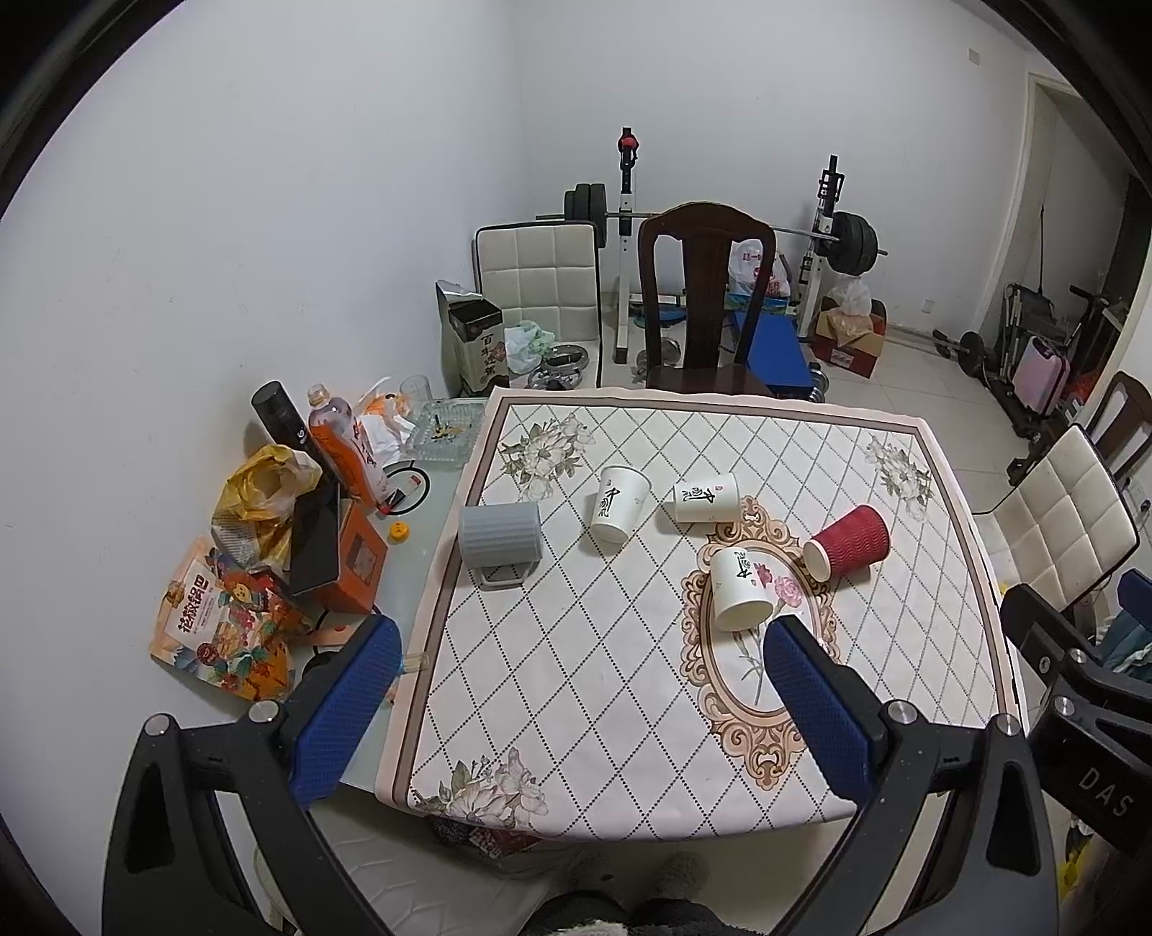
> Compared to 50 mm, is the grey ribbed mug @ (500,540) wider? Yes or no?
yes
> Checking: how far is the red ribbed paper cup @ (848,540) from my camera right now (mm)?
Somewhere near 510 mm.
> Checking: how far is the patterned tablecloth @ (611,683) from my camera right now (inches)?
I'd say 19.3 in.
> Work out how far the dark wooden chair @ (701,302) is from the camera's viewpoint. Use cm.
Roughly 125.2 cm.
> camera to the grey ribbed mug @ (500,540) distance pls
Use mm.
About 547 mm from the camera.
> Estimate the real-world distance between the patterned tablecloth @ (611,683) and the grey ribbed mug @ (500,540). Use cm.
Close to 22.4 cm.
